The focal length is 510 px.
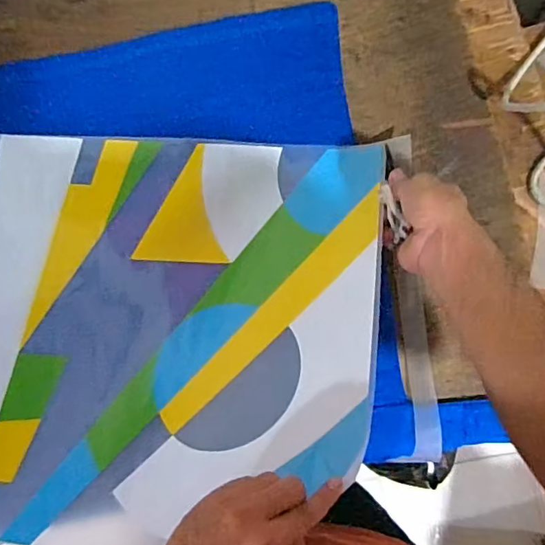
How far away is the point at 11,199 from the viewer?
1.971 ft

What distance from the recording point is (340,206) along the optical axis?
1.928 ft

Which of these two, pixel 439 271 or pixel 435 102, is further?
pixel 435 102

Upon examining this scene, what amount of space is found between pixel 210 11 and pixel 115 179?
9.31 inches

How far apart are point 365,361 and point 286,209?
21.6 cm

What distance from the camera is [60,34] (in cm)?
65.2

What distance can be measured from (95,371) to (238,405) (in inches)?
6.80

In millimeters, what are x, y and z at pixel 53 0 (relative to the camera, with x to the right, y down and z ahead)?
(-269, -324, 646)

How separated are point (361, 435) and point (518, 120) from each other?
416 millimetres

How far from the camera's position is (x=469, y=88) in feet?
2.063

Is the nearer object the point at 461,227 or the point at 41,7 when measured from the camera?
the point at 461,227

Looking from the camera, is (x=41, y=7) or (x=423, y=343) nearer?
(x=423, y=343)

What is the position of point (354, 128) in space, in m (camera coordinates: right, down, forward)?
(0.090, -0.159, 0.619)

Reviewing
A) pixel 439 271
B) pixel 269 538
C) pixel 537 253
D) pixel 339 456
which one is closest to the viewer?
pixel 269 538

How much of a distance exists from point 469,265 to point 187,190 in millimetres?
318

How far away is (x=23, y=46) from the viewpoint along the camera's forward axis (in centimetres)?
64.5

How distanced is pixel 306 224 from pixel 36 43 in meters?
0.405

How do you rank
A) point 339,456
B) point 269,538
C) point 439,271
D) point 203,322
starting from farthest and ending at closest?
point 203,322 → point 439,271 → point 339,456 → point 269,538

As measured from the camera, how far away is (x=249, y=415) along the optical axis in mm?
488

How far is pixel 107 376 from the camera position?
21.38 inches

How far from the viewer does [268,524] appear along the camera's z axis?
13.69 inches

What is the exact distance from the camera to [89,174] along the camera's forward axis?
59.1 cm

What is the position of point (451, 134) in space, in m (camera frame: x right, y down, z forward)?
(0.197, -0.149, 0.616)
